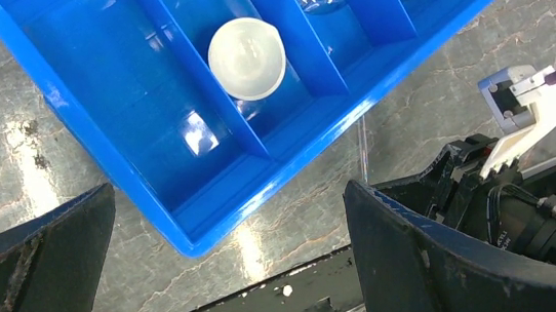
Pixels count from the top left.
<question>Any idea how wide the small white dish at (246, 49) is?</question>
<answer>~64 millimeters</answer>
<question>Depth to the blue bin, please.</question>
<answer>~308 millimeters</answer>
